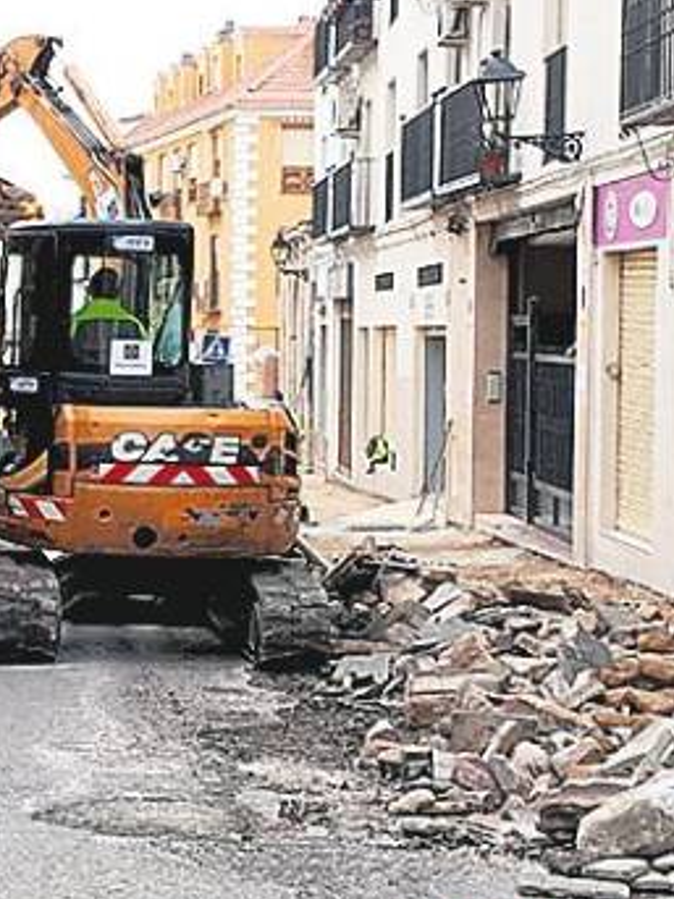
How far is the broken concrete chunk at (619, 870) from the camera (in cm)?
800.8
